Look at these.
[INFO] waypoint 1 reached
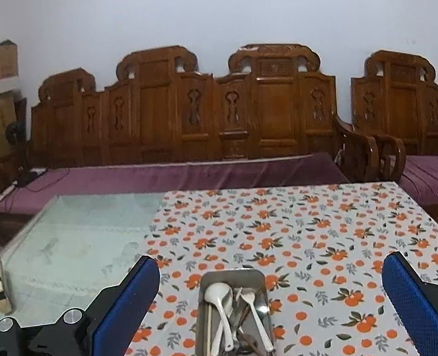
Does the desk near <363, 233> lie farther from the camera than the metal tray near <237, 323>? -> yes
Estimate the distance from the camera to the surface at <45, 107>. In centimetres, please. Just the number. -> 169
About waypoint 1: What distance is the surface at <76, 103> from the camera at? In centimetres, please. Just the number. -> 165
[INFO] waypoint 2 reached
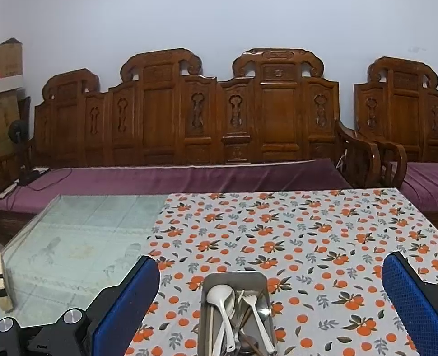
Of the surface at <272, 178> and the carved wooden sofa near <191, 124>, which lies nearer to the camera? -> surface at <272, 178>
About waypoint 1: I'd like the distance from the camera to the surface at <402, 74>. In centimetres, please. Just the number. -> 134
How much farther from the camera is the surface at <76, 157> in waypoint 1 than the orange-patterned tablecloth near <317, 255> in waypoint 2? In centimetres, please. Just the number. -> 110
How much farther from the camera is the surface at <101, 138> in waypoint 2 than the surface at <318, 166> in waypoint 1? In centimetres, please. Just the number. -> 32
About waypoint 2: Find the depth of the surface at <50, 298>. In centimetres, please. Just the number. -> 53
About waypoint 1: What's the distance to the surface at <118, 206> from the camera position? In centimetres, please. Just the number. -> 92
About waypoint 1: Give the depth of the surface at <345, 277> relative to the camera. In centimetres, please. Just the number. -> 52
